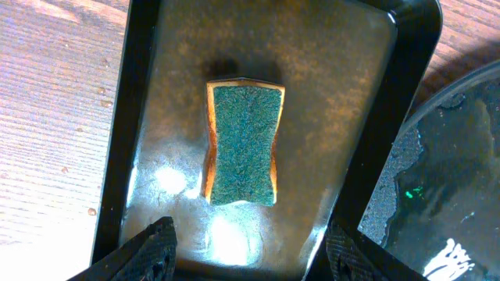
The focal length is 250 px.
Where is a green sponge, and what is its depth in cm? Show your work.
Location: (245, 101)
Endpoints: (242, 200), (246, 80)
Size in pixels = √((246 − 242)² + (200 − 80)²) = 120 px
Real size ≈ 8.6 cm
Depth = focal length × real size / size in pixels = 250 × 8.6 / 120 = 17.9 cm
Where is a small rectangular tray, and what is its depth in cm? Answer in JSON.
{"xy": [344, 50], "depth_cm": 19.6}
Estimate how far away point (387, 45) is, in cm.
19.8
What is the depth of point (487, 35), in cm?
21.1
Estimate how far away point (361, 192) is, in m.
0.204
